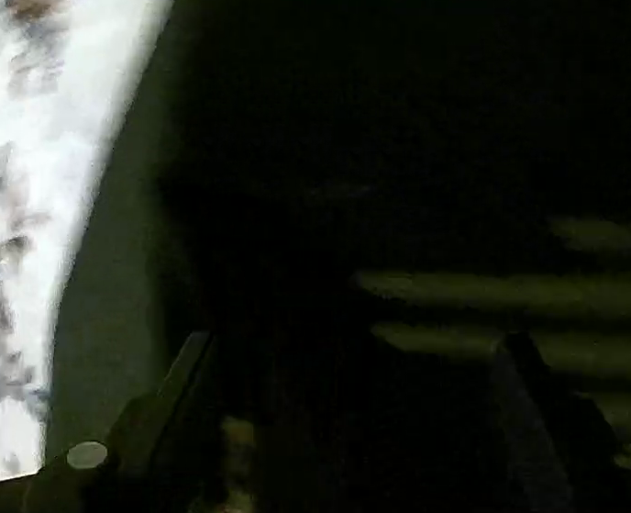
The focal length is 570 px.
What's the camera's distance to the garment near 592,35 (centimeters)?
13.2 cm, roughly.
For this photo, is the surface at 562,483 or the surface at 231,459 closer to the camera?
That would be the surface at 562,483.
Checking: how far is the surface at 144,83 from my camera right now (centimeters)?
26.2 cm, roughly.
